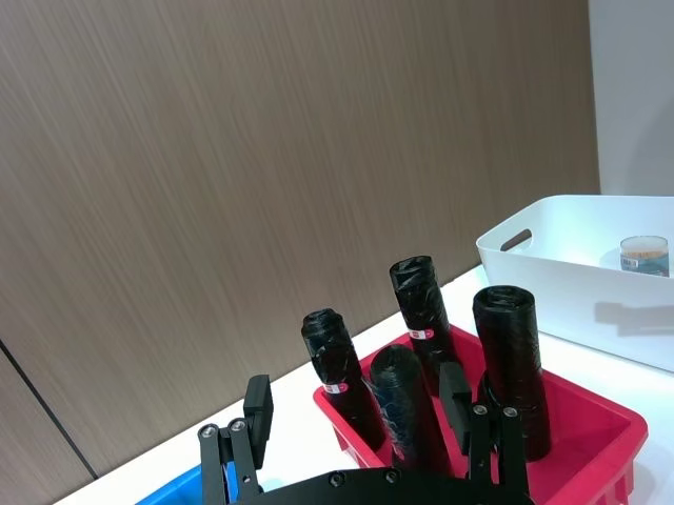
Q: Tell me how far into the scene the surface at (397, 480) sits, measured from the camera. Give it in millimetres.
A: Roughly 134 millimetres
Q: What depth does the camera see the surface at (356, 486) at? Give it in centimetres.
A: Roughly 13.2 centimetres
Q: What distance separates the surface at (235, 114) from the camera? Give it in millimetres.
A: Roughly 515 millimetres
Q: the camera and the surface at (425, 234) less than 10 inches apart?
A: No
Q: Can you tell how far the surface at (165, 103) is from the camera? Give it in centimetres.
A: Roughly 47.9 centimetres
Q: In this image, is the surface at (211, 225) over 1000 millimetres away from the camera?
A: No
